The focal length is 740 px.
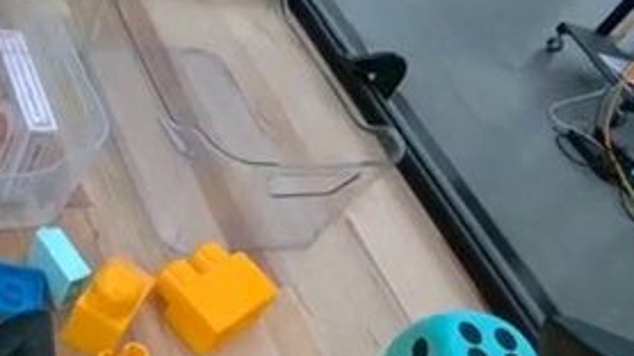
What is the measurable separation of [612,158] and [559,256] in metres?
0.803

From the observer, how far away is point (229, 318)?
0.458 m

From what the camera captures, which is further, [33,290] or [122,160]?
[122,160]

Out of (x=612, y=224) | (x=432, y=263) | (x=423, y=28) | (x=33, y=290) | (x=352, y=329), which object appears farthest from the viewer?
(x=423, y=28)

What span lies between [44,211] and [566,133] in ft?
10.211

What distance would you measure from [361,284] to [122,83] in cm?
25.9

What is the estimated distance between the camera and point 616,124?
3607mm

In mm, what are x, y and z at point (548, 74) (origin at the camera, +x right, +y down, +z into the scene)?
(1093, -491, 3739)

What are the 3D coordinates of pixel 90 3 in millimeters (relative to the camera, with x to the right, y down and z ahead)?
(-211, -161, 674)

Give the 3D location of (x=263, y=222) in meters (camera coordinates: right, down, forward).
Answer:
(-0.040, 0.032, 0.533)

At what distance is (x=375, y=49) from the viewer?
3102 millimetres

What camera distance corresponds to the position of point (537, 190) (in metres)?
2.910

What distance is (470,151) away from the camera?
2.882m

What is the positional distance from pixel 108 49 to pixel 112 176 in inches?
6.16

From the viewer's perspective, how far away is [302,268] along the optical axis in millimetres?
571

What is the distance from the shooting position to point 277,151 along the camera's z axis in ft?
2.157

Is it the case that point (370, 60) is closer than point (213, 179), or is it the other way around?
point (213, 179)

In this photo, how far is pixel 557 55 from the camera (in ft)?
12.962

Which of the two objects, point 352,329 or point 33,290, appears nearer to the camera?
point 33,290

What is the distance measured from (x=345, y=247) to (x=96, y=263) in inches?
8.51

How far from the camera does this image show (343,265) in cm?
59.7

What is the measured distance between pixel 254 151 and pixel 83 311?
26.5cm

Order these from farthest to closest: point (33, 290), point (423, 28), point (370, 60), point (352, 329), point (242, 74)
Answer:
point (423, 28), point (370, 60), point (242, 74), point (352, 329), point (33, 290)
